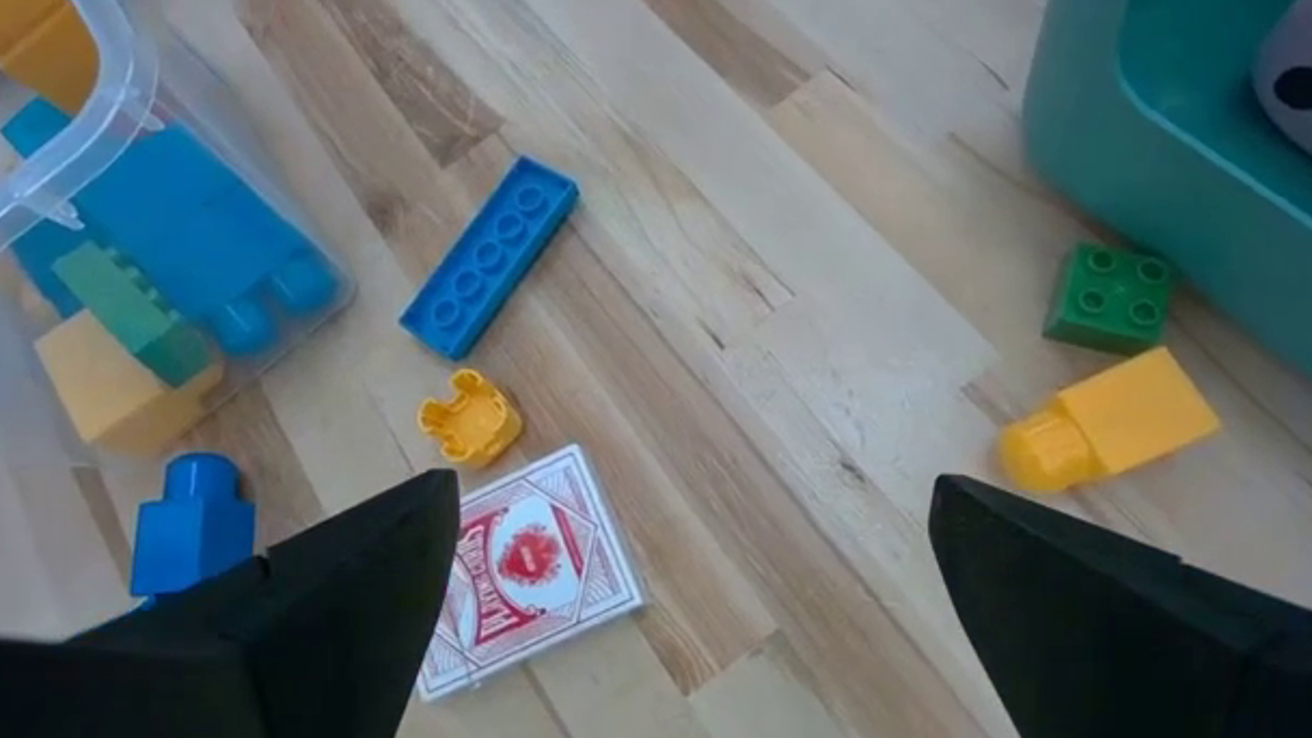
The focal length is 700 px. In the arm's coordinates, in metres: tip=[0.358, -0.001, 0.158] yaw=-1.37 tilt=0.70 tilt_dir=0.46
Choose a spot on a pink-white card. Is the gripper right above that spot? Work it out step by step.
Pink-white card: at (542, 581)
Where the gripper would land: (755, 565)
Offset right in the image ≈ -0.078 m
Offset up in the image ≈ -0.007 m
Image right, in the arm's axes = (cos(yaw), sin(yaw)) = (cos(-1.37), sin(-1.37)) = (0.199, -0.980)
Image up, in the arm's axes = (-sin(yaw), cos(yaw)) = (0.980, 0.199)
Move = offset right × image right + offset up × image up = -0.078 × (0.199, -0.980) + (-0.007) × (0.980, 0.199) = (-0.022, 0.075) m
Target = tip + move = (0.358, -0.001) + (-0.022, 0.075) = (0.336, 0.074) m
Length of the move = √((-0.022)² + 0.075²) = 0.078 m
Lined up (within 0.02 m)? 0.078 ≥ 0.02, so no
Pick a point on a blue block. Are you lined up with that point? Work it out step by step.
Blue block: at (471, 283)
Where the gripper would land: (755, 565)
Offset right in the image ≈ -0.119 m
Offset up in the image ≈ 0.122 m
Image right, in the arm's axes = (cos(yaw), sin(yaw)) = (cos(-1.37), sin(-1.37)) = (0.199, -0.980)
Image up, in the arm's axes = (-sin(yaw), cos(yaw)) = (0.980, 0.199)
Move = offset right × image right + offset up × image up = -0.119 × (0.199, -0.980) + 0.122 × (0.980, 0.199) = (0.096, 0.141) m
Target = tip + move = (0.358, -0.001) + (0.096, 0.141) = (0.454, 0.140) m
Length of the move = √(0.096² + 0.141²) = 0.171 m
Lined up (within 0.02 m)? 0.171 ≥ 0.02, so no
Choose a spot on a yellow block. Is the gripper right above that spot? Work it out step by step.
Yellow block: at (1133, 413)
Where the gripper would land: (755, 565)
Offset right in the image ≈ 0.125 m
Offset up in the image ≈ 0.045 m
Image right, in the arm's axes = (cos(yaw), sin(yaw)) = (cos(-1.37), sin(-1.37)) = (0.199, -0.980)
Image up, in the arm's axes = (-sin(yaw), cos(yaw)) = (0.980, 0.199)
Move = offset right × image right + offset up × image up = 0.125 × (0.199, -0.980) + 0.045 × (0.980, 0.199) = (0.069, -0.114) m
Target = tip + move = (0.358, -0.001) + (0.069, -0.114) = (0.427, -0.115) m
Length of the move = √(0.069² + (-0.114)²) = 0.133 m
Lined up (within 0.02 m)? 0.133 ≥ 0.02, so no
